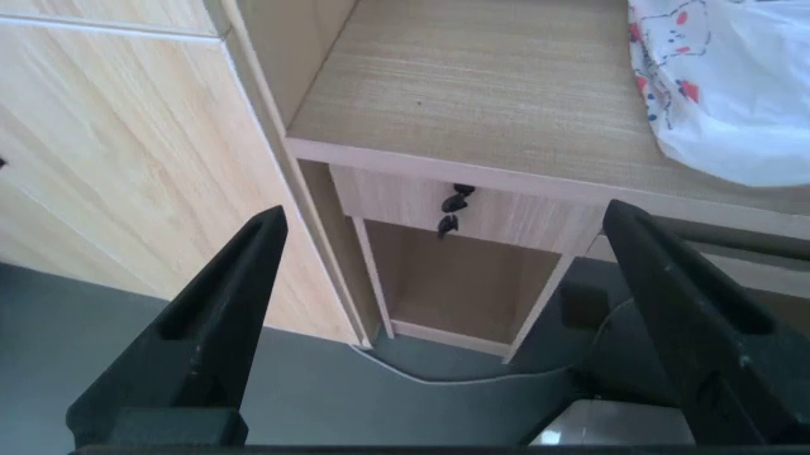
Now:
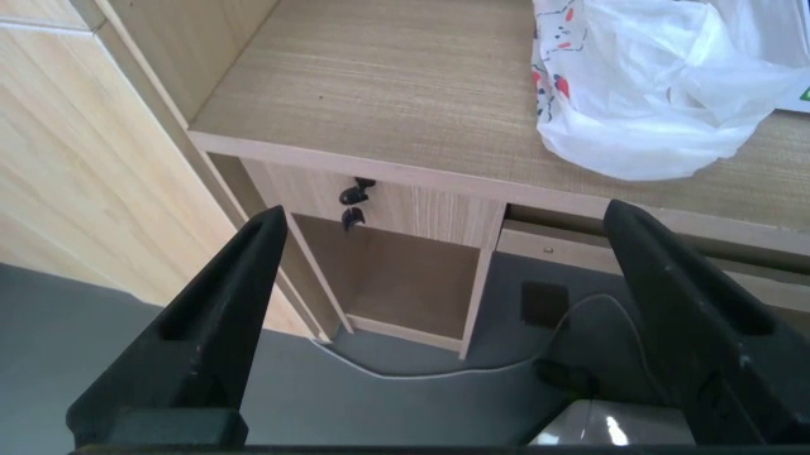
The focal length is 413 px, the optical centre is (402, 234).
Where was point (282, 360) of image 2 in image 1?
[323, 367]
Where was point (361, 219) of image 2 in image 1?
[455, 226]
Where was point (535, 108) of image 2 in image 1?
[646, 113]
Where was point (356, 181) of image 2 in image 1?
[454, 188]
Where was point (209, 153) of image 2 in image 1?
[299, 160]
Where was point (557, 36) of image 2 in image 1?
[670, 40]
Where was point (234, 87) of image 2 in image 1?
[327, 93]
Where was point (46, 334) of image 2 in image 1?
[78, 342]
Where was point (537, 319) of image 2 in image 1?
[578, 322]
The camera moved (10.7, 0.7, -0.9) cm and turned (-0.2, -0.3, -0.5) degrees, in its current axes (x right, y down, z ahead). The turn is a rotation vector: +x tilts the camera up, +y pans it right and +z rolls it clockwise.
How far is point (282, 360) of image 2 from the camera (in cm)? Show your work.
In image 1: (323, 367)
Lens distortion: small
Corrected for the turn = (323, 367) rotated by (0.2, 0.3, 0.5) degrees = (324, 365)
Disparity in x = 324 − 282 = 42 px
Pixels from centre = 324 − 402 = -78 px
Depth = (focal length × move right − pixels from centre × move ahead) ÷ disparity = (413 × 10.7 − (-78) × (-0.9)) ÷ 42 = (4419.1 − 70.2) ÷ 42 = 4348.9 ÷ 42 = 103.5 cm
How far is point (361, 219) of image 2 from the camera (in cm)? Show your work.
In image 1: (455, 226)
Lens distortion: small
Corrected for the turn = (455, 226) rotated by (0.2, 0.3, 0.5) degrees = (457, 225)
Disparity in x = 457 − 361 = 96 px
Pixels from centre = 457 − 402 = 55 px
Depth = (focal length × move right − pixels from centre × move ahead) ÷ disparity = (413 × 10.7 − 55 × (-0.9)) ÷ 96 = (4419.1 − (-49.5)) ÷ 96 = 4468.6 ÷ 96 = 46.5 cm
